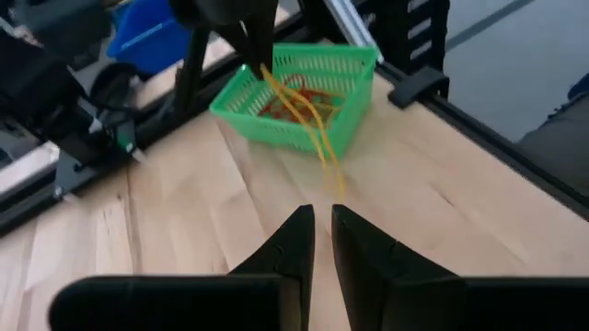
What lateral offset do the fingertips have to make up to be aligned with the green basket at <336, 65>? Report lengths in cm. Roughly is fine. Best guess: 3 cm right.
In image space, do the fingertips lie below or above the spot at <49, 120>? In the image, the fingertips are below the spot at <49, 120>.
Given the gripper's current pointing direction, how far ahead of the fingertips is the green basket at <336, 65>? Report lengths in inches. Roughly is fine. It's 9 in.
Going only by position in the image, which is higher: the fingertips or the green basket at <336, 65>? The green basket at <336, 65> is higher in the image.
